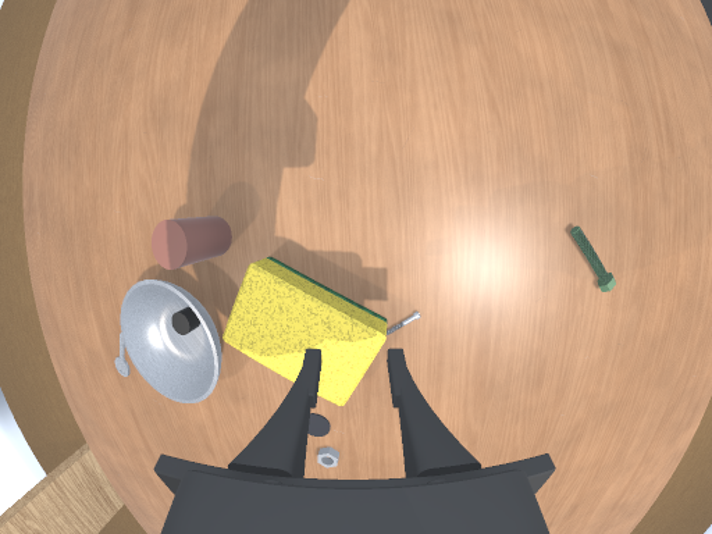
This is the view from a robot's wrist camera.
<question>How far from the camera would you say the bowl @ [164, 348] is (cm)? Roughly is fine.</question>
<answer>Approximately 22 centimeters.</answer>
<question>How far from the camera would you say the coin @ [319, 426] is (cm)? Roughly is fine.</question>
<answer>Approximately 21 centimeters.</answer>
<question>How far from the camera would you say the spot at pixel [85, 412] is (cm)? Roughly is fine.</question>
<answer>Approximately 28 centimeters.</answer>
<question>How far from the camera would you say the cylinder @ [189, 241] is (cm)? Roughly is fine.</question>
<answer>Approximately 15 centimeters.</answer>
<question>How far from the camera would you say the cap @ [185, 321] is (cm)? Roughly is fine.</question>
<answer>Approximately 19 centimeters.</answer>
